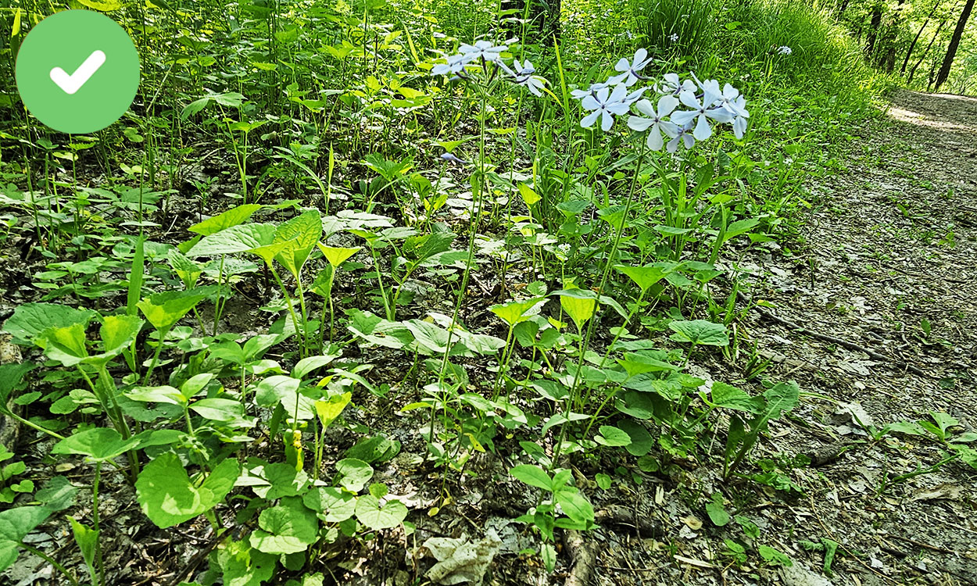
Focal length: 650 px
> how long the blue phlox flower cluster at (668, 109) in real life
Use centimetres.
Approximately 8.0 centimetres.
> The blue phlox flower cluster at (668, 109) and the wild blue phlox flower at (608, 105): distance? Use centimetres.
Approximately 2.9 centimetres.
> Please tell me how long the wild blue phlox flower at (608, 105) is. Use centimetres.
Approximately 3.4 centimetres.
